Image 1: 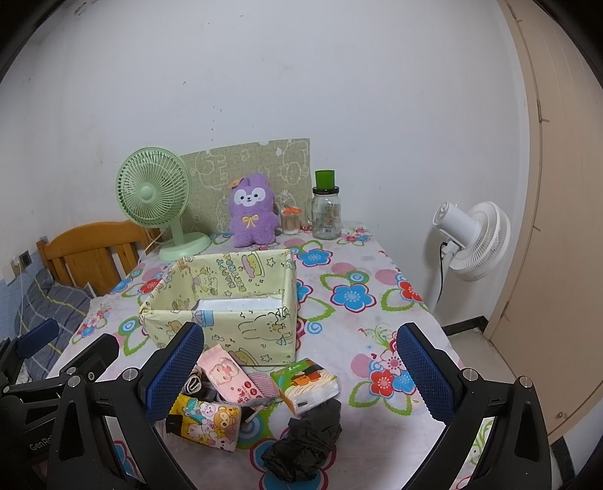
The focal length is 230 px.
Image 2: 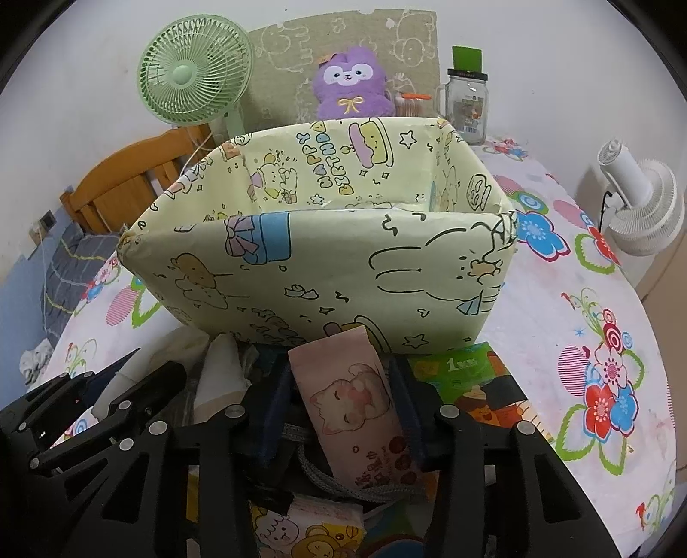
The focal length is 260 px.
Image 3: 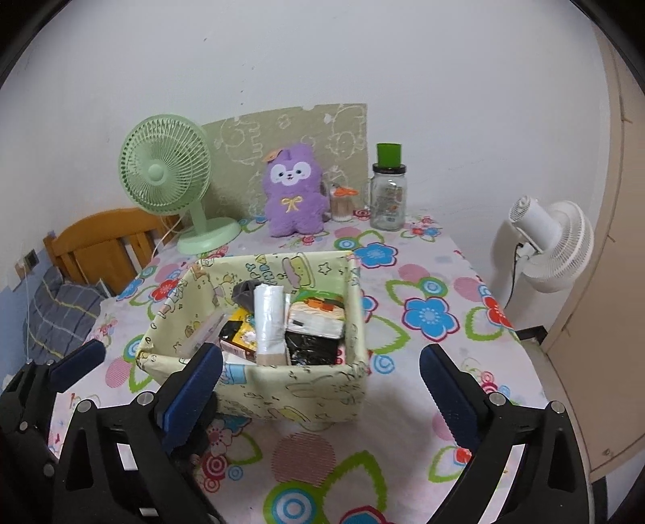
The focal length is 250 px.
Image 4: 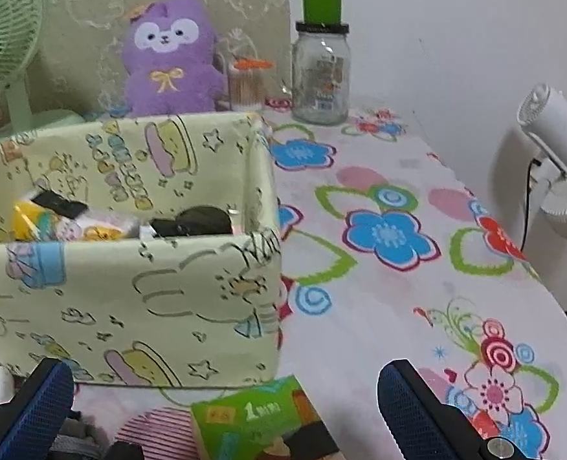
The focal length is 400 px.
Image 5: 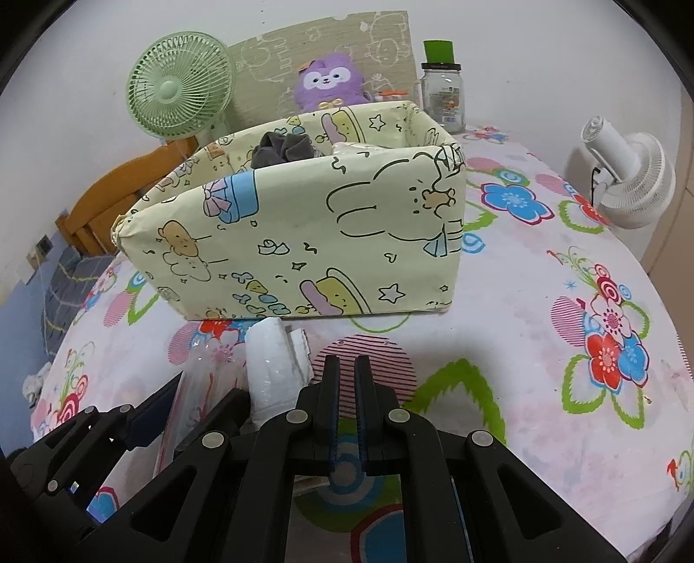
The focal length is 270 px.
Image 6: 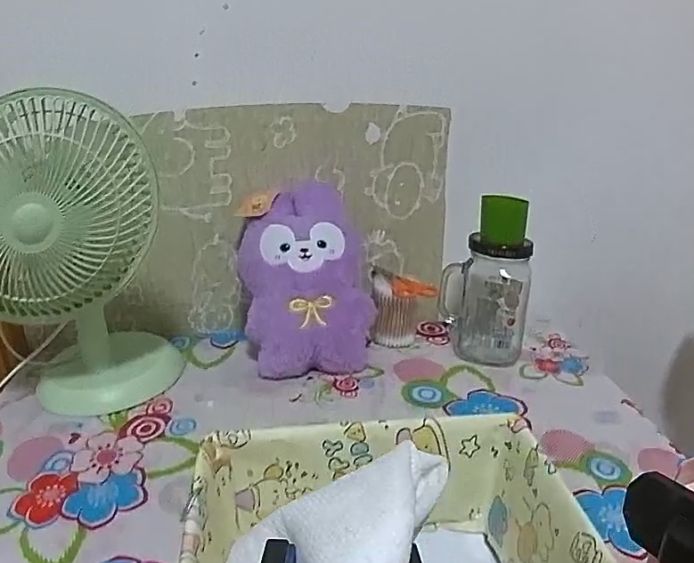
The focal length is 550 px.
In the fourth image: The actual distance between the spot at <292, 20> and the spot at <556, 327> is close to 56 cm.
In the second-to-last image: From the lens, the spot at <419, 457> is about 6 cm away.
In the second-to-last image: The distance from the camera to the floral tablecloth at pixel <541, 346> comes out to 12 cm.
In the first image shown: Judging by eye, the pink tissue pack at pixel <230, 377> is 23 cm from the camera.
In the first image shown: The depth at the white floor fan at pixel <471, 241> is 60 cm.
